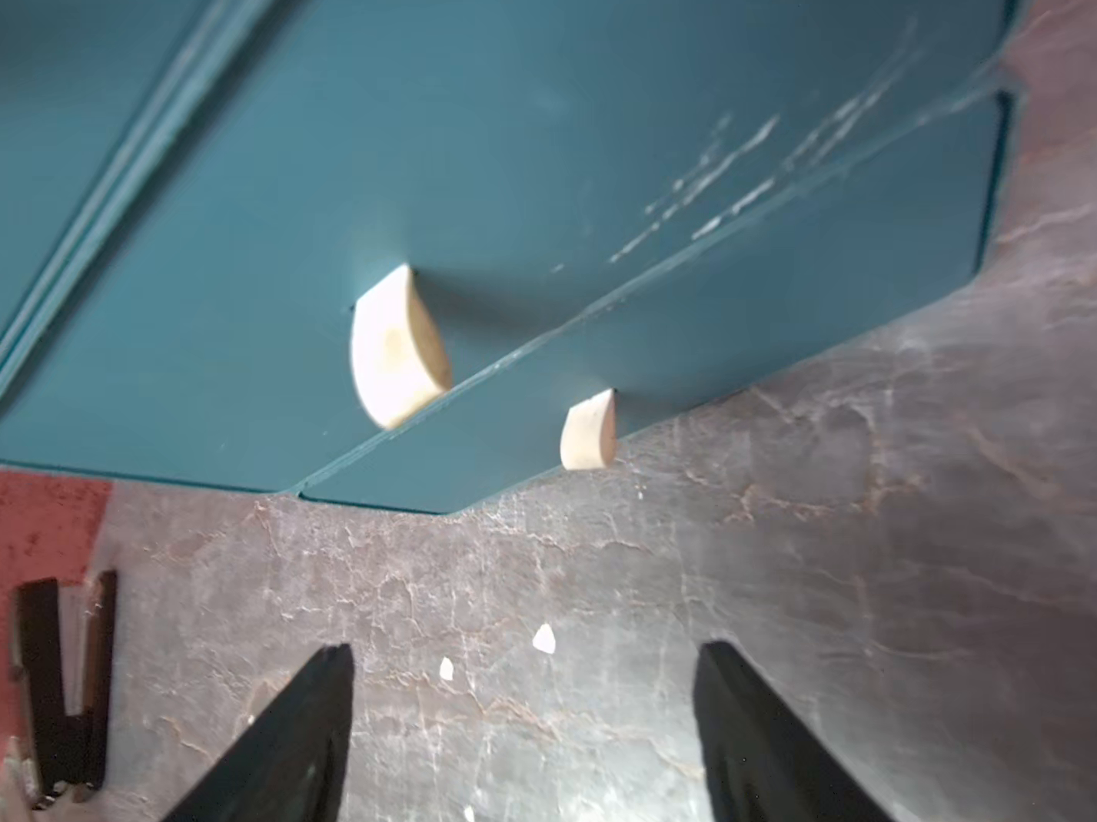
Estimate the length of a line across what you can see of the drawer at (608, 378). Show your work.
True size: about 18.6 cm
Opposite edges: (365, 505), (998, 176)
Size in pixels = sqrt((998 - 365)^2 + (505 - 176)^2) = 713 px
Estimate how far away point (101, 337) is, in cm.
8.6
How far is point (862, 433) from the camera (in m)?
0.14
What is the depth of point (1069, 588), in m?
0.11
